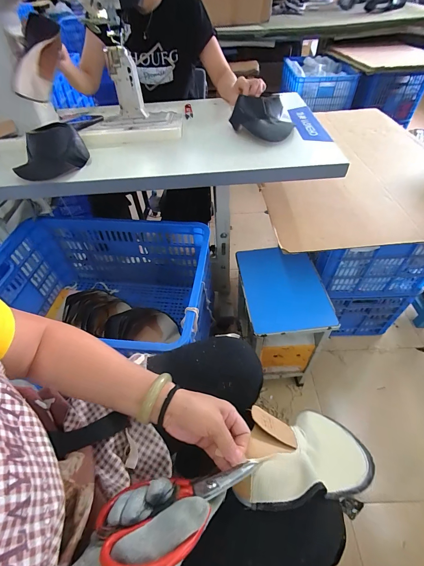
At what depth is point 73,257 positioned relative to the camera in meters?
0.98

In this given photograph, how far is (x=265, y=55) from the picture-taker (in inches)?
87.13

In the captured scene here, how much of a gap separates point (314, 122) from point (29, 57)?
719 mm

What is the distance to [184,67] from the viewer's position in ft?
3.35

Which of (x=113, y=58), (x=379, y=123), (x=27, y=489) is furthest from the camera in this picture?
(x=379, y=123)

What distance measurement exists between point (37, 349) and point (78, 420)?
0.398 feet

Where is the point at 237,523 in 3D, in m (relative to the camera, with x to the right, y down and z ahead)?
(0.030, 0.283, 0.322)

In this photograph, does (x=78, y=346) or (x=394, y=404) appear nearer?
(x=78, y=346)

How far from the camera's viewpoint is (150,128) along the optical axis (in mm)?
788

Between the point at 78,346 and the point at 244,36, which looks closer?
the point at 78,346

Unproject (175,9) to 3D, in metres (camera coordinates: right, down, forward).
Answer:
(-0.118, -0.896, 0.898)

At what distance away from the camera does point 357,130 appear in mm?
1081

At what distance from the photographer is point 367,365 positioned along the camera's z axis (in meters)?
1.09

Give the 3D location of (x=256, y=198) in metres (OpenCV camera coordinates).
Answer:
(0.261, -0.493, 1.594)

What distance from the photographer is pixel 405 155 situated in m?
1.03

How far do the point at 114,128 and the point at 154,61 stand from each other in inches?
16.23

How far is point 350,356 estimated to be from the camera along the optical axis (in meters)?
1.13

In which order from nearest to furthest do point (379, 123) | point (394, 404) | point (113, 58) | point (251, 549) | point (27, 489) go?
point (27, 489), point (251, 549), point (113, 58), point (394, 404), point (379, 123)

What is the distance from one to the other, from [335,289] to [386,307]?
0.827ft

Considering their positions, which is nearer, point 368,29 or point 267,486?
point 267,486

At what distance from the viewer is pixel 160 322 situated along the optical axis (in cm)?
85.6

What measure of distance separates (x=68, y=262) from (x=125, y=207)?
1.179 ft

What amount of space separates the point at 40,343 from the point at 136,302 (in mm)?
673
